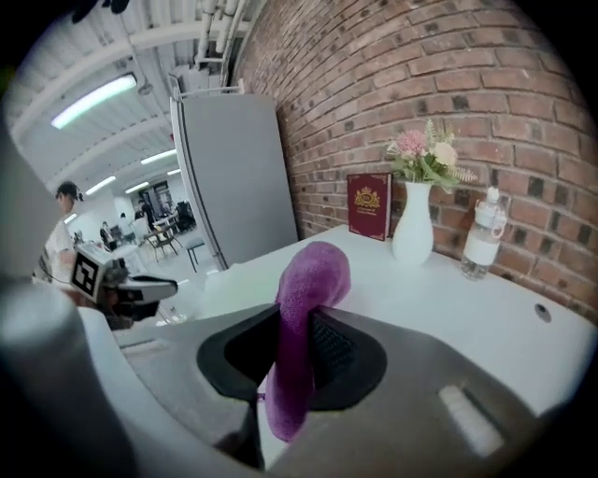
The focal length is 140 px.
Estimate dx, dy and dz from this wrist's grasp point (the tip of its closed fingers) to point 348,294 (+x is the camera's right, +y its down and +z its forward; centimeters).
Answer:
(12.1, 7.4, 16.9)

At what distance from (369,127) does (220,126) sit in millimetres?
667

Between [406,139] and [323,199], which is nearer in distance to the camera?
[406,139]

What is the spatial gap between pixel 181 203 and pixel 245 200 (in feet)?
13.498

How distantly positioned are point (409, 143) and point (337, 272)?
0.936ft

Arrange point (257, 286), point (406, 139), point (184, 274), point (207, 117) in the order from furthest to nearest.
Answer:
1. point (184, 274)
2. point (207, 117)
3. point (257, 286)
4. point (406, 139)

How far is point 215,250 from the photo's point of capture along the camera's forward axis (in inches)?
27.71

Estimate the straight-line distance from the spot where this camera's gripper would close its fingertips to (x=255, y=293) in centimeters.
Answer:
25.8

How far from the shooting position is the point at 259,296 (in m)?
0.318

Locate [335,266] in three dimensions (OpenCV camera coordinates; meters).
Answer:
(0.034, 0.027, 0.115)

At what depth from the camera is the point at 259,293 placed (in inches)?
12.85

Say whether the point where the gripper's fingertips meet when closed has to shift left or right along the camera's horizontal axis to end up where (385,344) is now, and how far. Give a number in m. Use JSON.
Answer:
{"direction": "right", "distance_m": 0.043}

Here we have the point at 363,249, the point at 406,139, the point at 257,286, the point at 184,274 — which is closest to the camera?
the point at 406,139

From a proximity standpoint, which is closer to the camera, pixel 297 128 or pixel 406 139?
pixel 406 139

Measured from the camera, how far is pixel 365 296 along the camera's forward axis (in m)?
0.259

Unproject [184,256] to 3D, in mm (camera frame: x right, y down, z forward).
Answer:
(-2358, 459, 2555)

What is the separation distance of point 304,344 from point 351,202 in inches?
19.82

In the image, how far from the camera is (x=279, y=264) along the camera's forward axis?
0.431m

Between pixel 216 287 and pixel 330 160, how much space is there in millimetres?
652

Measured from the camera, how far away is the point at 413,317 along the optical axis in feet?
0.601

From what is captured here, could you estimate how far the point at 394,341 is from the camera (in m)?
0.043

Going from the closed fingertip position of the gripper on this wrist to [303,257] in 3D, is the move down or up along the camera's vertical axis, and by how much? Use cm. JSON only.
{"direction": "up", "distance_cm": 3.4}

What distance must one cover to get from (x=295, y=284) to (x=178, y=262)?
3.267 meters

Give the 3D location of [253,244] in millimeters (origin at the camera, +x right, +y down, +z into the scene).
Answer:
(-242, 55, 809)

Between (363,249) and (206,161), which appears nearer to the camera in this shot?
(363,249)

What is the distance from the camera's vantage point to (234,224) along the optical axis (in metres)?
0.725

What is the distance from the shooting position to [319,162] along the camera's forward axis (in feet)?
2.084
